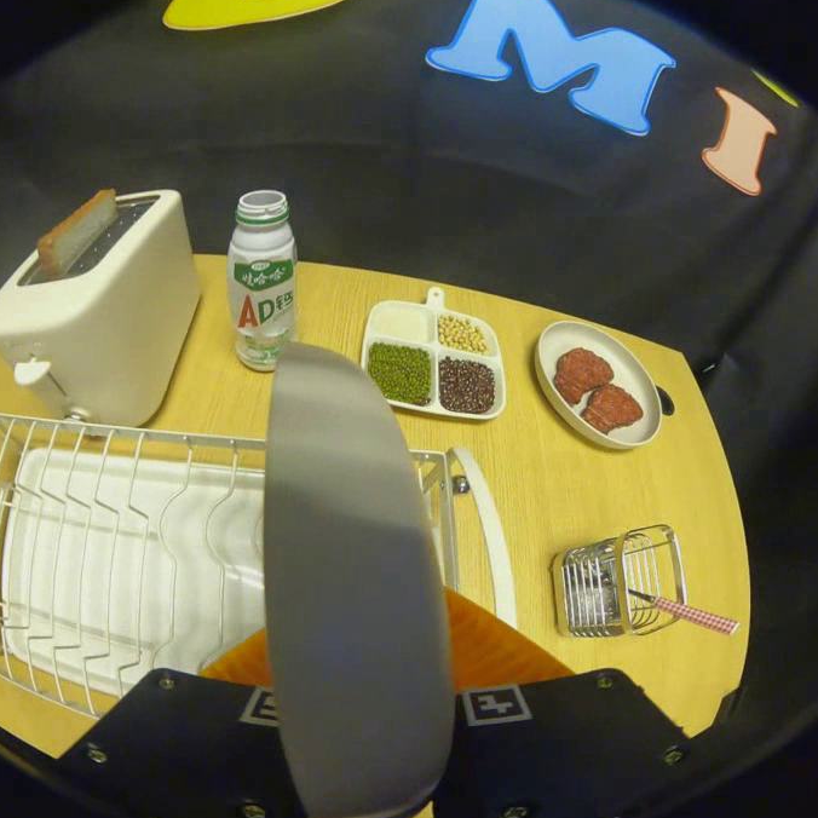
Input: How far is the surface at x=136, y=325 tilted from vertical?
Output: roughly 1 deg
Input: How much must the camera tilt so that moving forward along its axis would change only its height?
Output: roughly 34 deg
